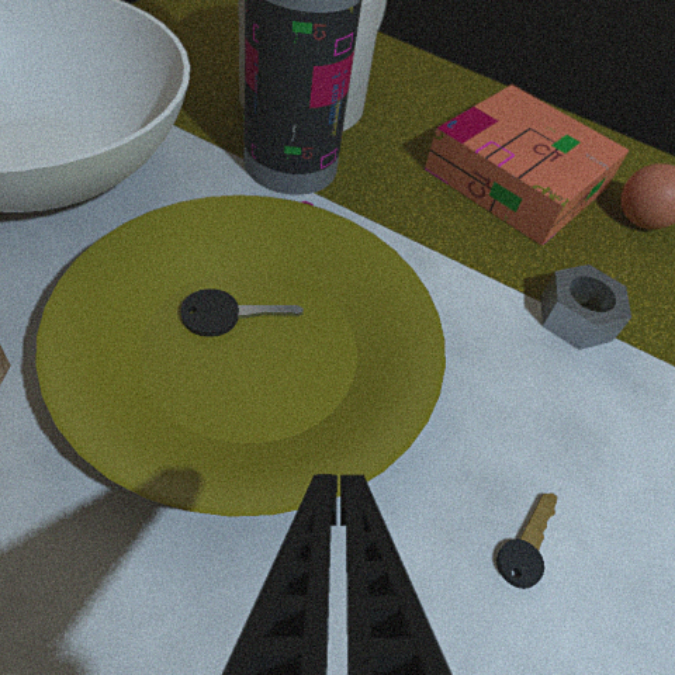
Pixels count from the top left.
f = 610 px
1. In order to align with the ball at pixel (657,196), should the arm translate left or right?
Right
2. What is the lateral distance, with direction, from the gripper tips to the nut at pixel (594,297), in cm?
Right by 13.8 centimetres
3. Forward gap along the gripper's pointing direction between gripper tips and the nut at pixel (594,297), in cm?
Around 18.9 centimetres
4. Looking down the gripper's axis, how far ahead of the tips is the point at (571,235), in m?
Around 0.242 metres
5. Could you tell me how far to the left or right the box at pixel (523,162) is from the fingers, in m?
Right by 0.109 metres
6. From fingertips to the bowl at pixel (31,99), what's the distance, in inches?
Around 13.6 inches
